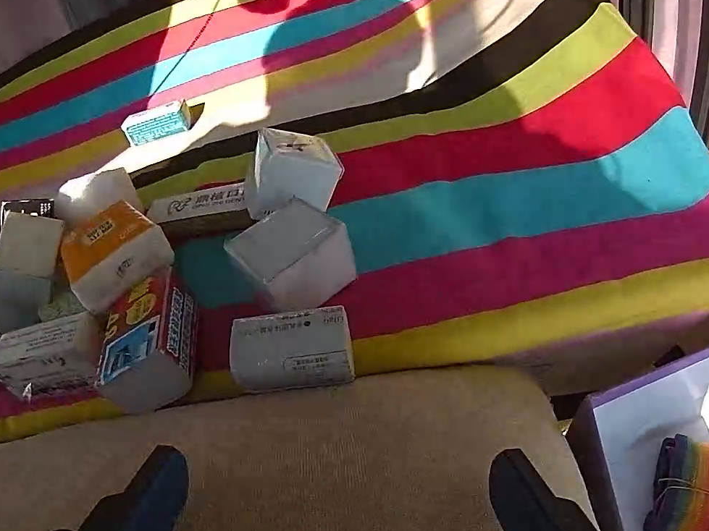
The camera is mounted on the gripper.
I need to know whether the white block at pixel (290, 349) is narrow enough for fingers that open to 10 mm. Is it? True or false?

false

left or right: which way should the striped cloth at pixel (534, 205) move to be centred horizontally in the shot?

left

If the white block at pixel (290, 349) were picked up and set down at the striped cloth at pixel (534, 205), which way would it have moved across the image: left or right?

right

